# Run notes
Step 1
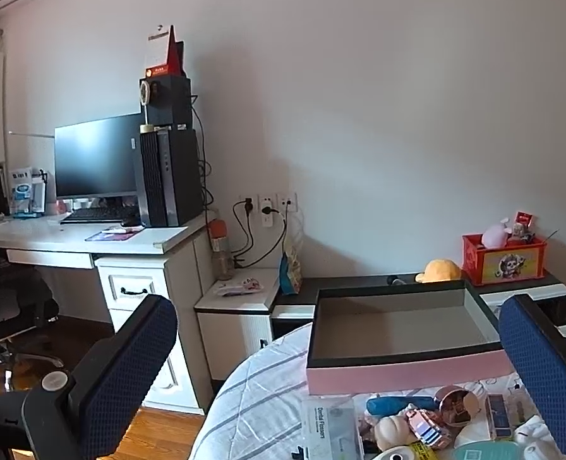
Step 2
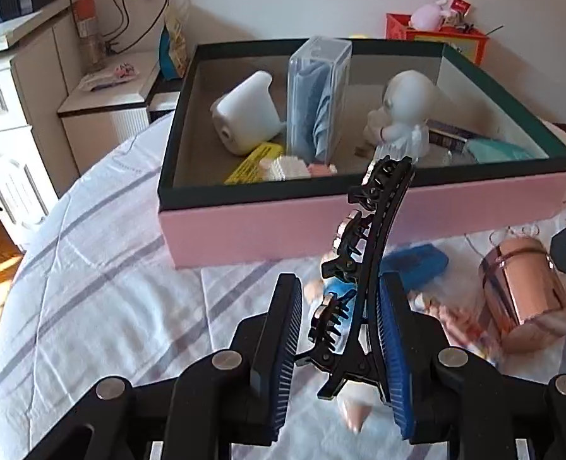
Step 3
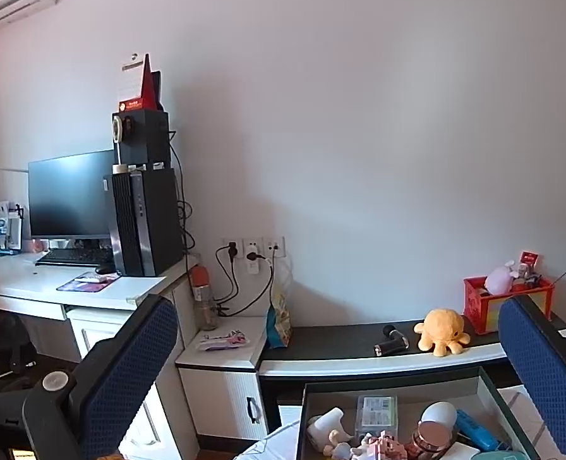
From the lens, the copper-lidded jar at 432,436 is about 0.40 m away.
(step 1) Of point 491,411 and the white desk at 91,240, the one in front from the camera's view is point 491,411.
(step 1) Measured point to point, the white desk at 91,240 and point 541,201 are 1.88 m apart.
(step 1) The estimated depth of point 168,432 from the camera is 1.32 m.
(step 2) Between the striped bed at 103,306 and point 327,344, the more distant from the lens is the striped bed at 103,306.
